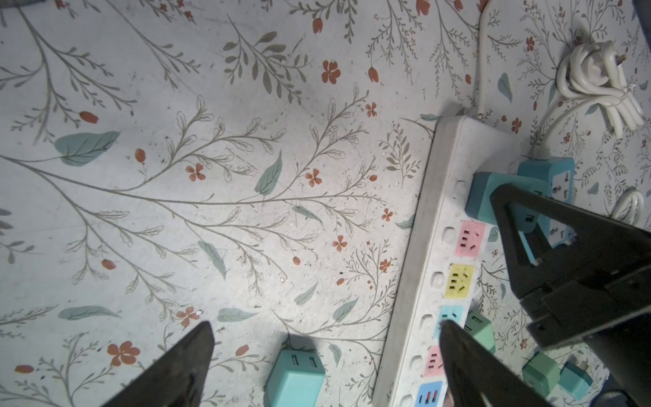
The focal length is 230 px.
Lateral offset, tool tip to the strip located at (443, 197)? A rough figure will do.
right: 0.11 m
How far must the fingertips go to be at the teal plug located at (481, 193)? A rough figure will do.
about 0.19 m
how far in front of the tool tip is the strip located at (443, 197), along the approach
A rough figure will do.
about 0.12 m
